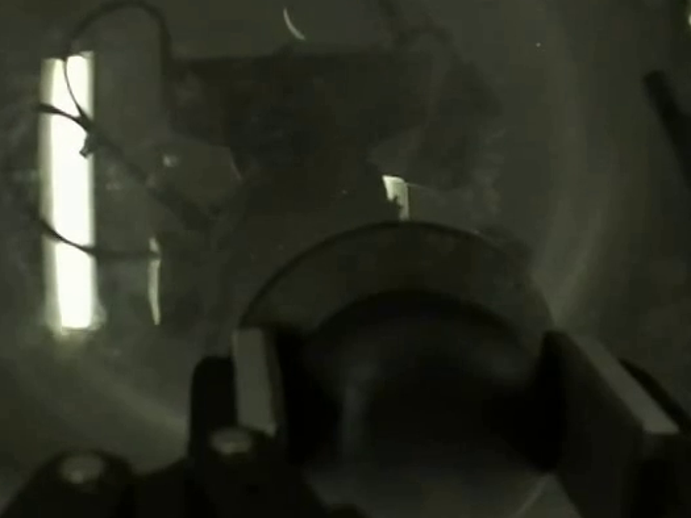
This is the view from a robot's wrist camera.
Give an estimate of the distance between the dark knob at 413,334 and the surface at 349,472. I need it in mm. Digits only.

23

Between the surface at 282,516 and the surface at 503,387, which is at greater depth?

surface at 503,387

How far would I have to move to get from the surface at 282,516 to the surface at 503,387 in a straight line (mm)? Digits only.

56

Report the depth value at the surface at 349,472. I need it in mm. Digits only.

147

